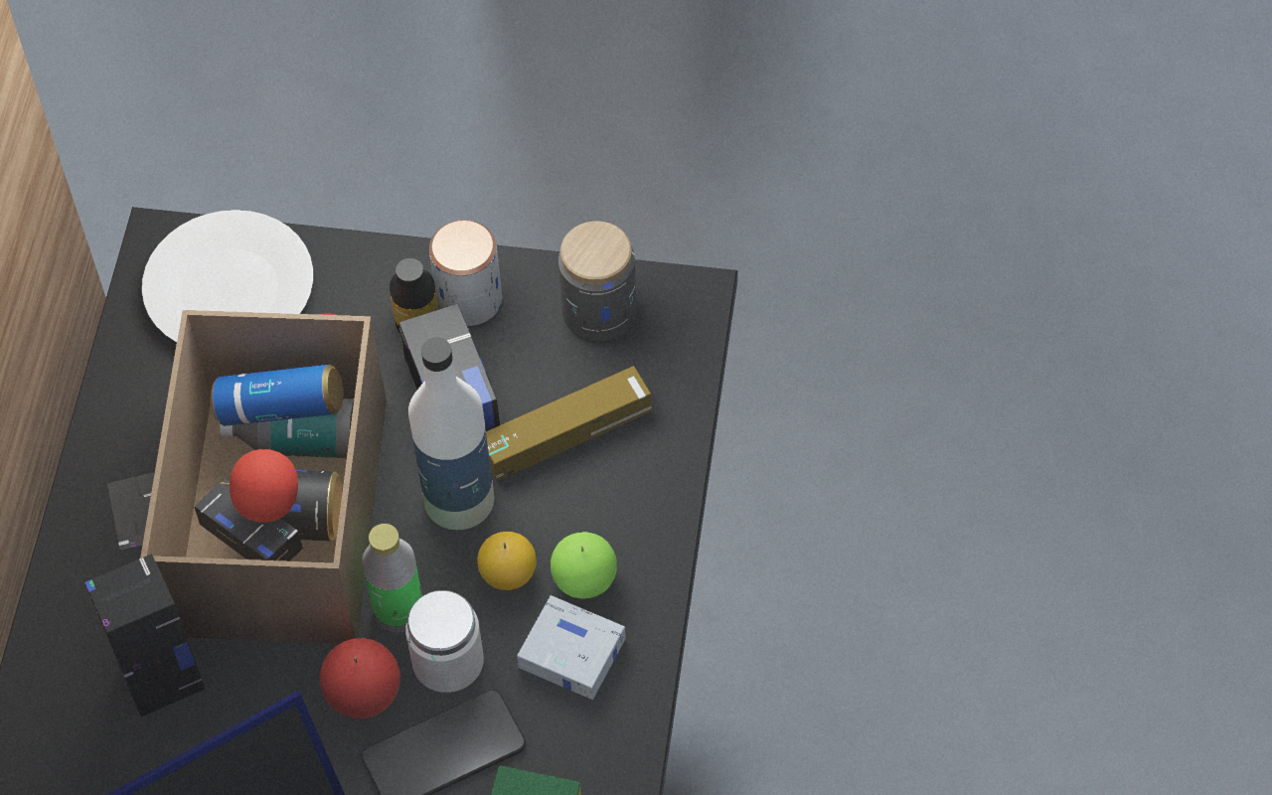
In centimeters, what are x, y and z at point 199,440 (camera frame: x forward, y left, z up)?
(299.1, 47.4, -4.7)

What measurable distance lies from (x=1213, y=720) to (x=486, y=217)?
126.4 centimetres

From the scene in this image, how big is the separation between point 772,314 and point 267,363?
1.110 metres

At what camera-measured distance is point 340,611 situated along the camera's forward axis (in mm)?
2825

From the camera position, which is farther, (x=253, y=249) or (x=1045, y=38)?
(x=1045, y=38)

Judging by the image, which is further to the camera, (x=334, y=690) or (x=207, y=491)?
(x=207, y=491)

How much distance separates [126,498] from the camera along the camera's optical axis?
2.985 m

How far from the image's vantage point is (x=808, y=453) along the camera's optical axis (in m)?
3.794

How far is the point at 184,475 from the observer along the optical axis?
2920 millimetres

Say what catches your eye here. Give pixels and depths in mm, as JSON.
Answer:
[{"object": "box", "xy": [145, 634], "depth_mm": 2720}]

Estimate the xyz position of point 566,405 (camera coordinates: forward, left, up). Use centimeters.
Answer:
(298.9, 7.5, -0.9)

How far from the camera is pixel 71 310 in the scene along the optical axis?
3252 mm

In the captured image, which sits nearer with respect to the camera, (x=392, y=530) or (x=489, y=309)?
(x=392, y=530)

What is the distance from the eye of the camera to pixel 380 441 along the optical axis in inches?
118.35

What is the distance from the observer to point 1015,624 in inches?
143.75

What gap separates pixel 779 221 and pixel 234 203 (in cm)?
79.9

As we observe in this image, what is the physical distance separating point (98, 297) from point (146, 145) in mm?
780

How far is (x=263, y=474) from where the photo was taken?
109.56 inches
